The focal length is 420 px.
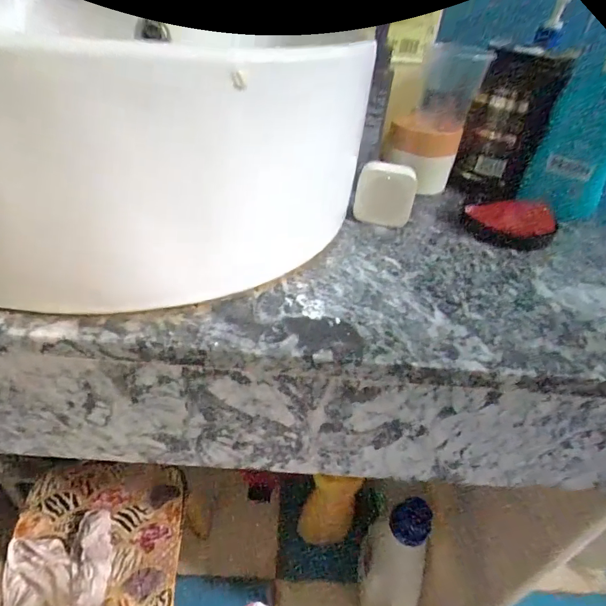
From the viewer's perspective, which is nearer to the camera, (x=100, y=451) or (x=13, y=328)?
(x=13, y=328)

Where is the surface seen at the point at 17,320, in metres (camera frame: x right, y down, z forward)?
(-0.172, 0.010, 0.256)

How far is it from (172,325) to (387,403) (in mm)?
148

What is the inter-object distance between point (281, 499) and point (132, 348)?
0.68m

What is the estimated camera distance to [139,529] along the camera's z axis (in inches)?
22.64

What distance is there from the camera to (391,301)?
310 mm

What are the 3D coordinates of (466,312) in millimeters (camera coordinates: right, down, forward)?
(118, 7, 307)

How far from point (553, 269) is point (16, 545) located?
68.4cm

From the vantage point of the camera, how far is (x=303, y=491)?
82.2 centimetres

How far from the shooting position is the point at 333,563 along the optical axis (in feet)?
2.54

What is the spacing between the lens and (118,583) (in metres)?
0.53

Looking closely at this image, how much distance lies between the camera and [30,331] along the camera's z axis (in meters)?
0.25

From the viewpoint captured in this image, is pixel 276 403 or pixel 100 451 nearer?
pixel 276 403

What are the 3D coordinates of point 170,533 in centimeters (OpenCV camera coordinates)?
(-17.9, 31.0, 57.3)

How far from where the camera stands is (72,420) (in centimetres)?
29.3

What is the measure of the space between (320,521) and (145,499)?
348mm

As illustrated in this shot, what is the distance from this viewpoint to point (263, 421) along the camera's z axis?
0.965 feet

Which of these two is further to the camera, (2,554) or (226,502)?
(226,502)

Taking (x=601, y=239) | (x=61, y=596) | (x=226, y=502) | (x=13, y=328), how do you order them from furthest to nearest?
1. (x=226, y=502)
2. (x=61, y=596)
3. (x=601, y=239)
4. (x=13, y=328)

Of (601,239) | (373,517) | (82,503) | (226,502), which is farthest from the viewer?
(226,502)

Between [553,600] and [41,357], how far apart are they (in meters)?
1.10

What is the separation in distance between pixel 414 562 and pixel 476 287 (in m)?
0.57

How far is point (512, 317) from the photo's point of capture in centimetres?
30.9
